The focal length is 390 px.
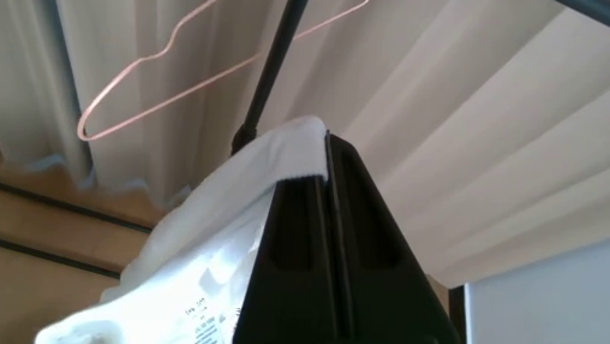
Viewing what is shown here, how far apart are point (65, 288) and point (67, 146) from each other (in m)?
0.42

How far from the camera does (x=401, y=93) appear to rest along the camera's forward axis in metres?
0.75

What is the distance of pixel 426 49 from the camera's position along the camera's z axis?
0.65 meters

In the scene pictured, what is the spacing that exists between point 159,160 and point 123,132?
121 mm

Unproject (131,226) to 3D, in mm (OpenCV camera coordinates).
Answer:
(-573, 181, 1266)

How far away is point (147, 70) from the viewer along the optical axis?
0.79m

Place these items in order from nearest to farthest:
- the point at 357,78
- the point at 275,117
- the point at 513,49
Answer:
the point at 513,49, the point at 357,78, the point at 275,117

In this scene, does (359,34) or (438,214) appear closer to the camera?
(359,34)

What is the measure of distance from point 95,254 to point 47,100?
19.91 inches

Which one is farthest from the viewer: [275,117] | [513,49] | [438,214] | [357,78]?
[438,214]

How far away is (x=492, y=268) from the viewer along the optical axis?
1.30 metres

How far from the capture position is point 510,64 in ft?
2.05

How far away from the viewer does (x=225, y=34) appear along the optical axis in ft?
2.38

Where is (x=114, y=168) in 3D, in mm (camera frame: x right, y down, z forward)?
(-589, -9, 1182)

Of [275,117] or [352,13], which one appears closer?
[352,13]

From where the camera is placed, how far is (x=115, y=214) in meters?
1.27

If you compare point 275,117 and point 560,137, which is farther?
point 275,117

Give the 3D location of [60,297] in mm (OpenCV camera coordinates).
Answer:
(-715, 368, 1111)

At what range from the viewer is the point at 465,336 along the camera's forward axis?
142.4 cm

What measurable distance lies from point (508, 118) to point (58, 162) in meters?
1.34

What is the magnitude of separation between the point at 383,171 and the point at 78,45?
0.71 m

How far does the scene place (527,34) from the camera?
1.904 feet

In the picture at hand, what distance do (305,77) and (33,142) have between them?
0.92 metres
